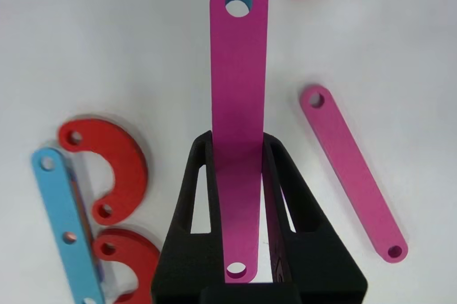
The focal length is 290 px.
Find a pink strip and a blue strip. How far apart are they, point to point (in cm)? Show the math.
Pink strip: at (323, 115), depth ≈ 17.1 cm
Blue strip: at (47, 160), depth ≈ 18.3 cm
Difference across the image ≈ 17.4 cm
Depth difference = 18.3 − 17.1 = 1.2 cm
Distance = √(difference across the image² + depth difference²) = √(17.4² + 1.2²) = 17.4 cm
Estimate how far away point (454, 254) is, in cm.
19.1
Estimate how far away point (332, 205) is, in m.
0.187
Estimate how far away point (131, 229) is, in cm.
19.7
